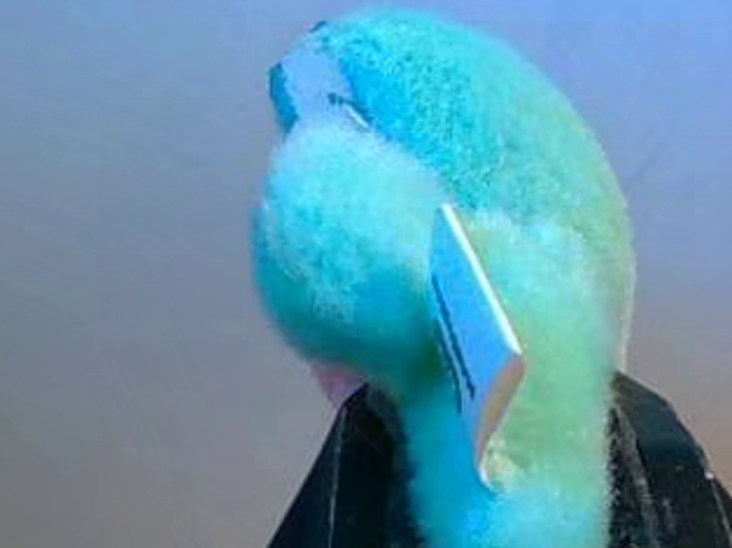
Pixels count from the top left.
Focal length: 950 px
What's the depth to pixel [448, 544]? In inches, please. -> Approximately 2.8 in.
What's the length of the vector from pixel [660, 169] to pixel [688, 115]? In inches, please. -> Around 0.6 in, point to point.
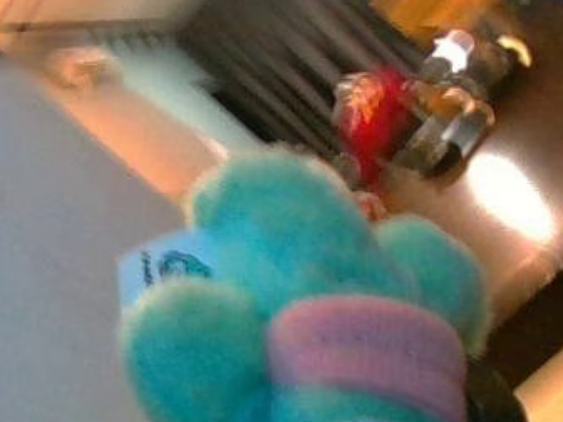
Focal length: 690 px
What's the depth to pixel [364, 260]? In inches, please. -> Approximately 3.6 in.
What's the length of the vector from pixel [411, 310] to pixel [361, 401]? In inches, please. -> Around 0.6 in, point to point.
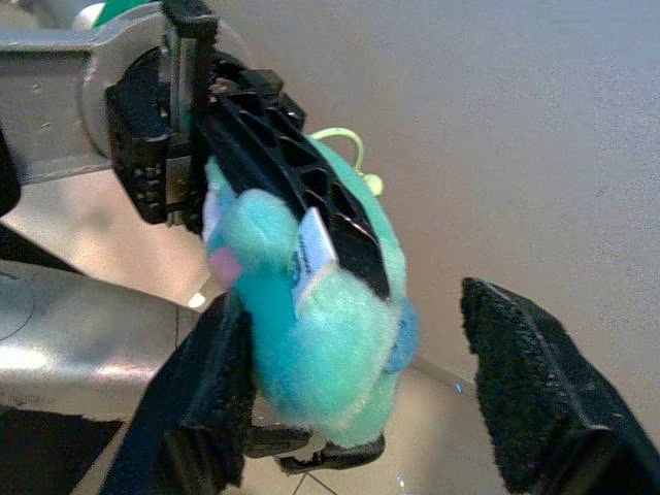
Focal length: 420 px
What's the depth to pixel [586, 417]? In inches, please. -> Approximately 2.7 in.
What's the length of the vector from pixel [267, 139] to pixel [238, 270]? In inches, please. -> Around 1.4 in, point to point.
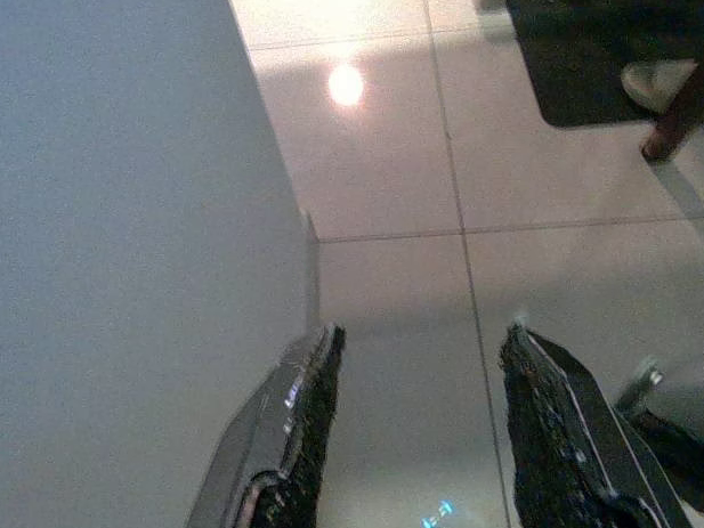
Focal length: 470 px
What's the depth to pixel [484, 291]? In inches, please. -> Approximately 32.9 in.
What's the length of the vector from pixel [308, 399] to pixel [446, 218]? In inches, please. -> Around 33.1 in, point to point.
